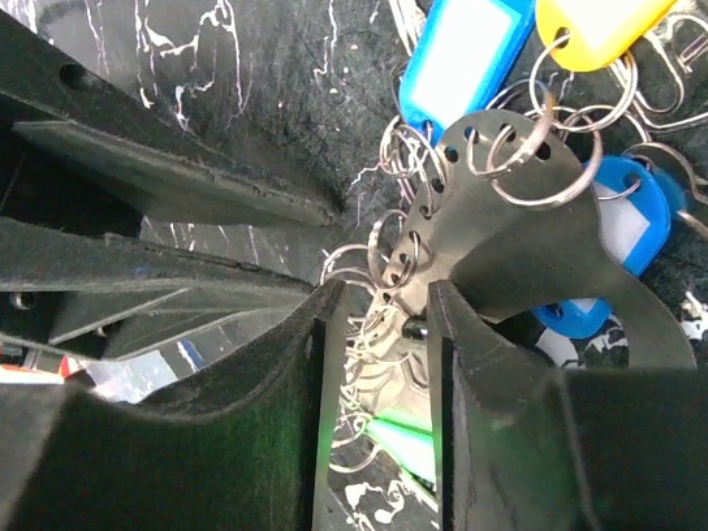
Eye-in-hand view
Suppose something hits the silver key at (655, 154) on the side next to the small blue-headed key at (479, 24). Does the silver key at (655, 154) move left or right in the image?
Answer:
right
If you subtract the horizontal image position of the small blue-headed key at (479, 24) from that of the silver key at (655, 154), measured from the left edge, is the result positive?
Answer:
yes
